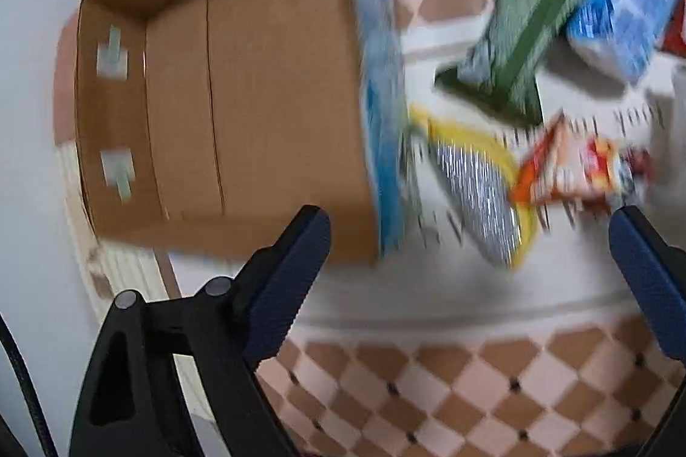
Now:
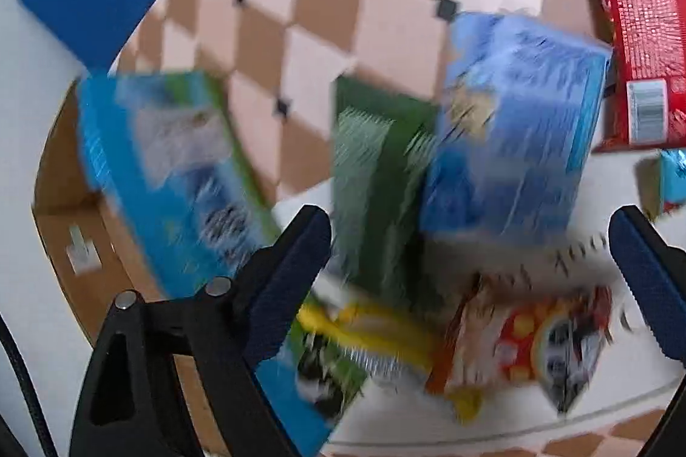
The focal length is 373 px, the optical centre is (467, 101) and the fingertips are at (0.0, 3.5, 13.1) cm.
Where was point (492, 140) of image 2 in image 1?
out of view
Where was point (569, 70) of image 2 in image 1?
out of view
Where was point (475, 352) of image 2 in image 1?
[566, 156]
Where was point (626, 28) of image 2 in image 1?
out of view
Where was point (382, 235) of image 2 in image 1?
[535, 36]
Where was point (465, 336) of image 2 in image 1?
[560, 142]
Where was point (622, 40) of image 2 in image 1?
out of view
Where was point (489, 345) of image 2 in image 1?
[577, 152]
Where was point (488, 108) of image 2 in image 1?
out of view
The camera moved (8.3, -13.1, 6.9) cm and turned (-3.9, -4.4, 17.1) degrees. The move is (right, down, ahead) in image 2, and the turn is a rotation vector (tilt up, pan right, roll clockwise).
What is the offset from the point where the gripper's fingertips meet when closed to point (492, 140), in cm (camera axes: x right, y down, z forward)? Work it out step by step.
Same point in image 1: out of view, so can't triangulate
Depth by eye ≈ 13.6 cm
Right of the camera = (x - centre x) × depth / focal length = (492 - 467) × 13.6 / 373 = 0.9 cm
Down from the camera = (y - centre y) × depth / focal length = (140 - 101) × 13.6 / 373 = 1.4 cm
Offset = (right, down, depth) - fingertips = (0.9, 1.4, 13.6) - (0.0, 3.5, 13.1) = (0.9, -2.1, 0.5) cm
If I closed now, would that point be between the fingertips? no
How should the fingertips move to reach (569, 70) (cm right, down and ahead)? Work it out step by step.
Same point in image 1: out of view, so can't triangulate
Depth by eye ≈ 14.3 cm
Right of the camera = (x - centre x) × depth / focal length = (569 - 467) × 14.3 / 373 = 3.9 cm
Down from the camera = (y - centre y) × depth / focal length = (70 - 101) × 14.3 / 373 = -1.2 cm
Offset = (right, down, depth) - fingertips = (3.9, -1.2, 14.3) - (0.0, 3.5, 13.1) = (3.9, -4.7, 1.2) cm
If I closed now, would that point be between the fingertips? no
